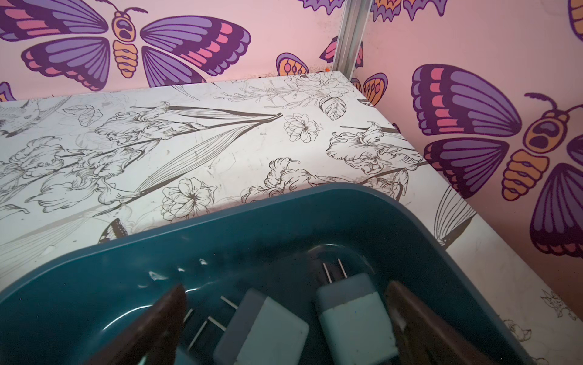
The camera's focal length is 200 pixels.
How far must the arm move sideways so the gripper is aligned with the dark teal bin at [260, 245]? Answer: 2.3 cm left
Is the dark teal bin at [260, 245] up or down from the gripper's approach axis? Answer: Down
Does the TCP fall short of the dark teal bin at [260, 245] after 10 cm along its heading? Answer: No
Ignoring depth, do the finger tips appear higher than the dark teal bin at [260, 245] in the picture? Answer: No
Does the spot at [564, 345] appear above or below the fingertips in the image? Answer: Below
